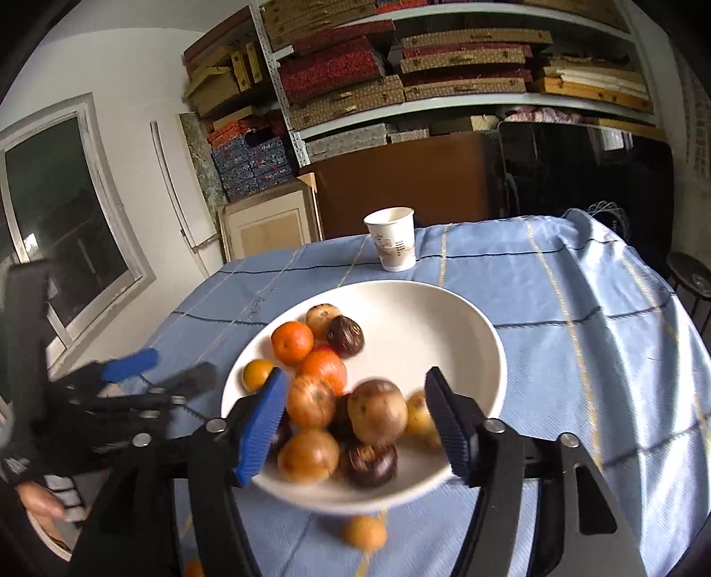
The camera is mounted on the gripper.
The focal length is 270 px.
Operator: How much more depth does the surface at (569, 285) have than the large brown fruit seen at (377, 409)?
A) 116 mm B) 17 mm C) 62 mm D) 33 mm
Robot: A
Operator: Estimate depth: the surface at (377, 96).
A) 231 mm B) 581 mm C) 922 mm D) 366 mm
Robot: C
Operator: I want the depth gap: how far behind the surface at (467, 415) is the bowl seen at (444, 319)?
A) 430 mm B) 190 mm C) 286 mm D) 127 mm
Robot: B
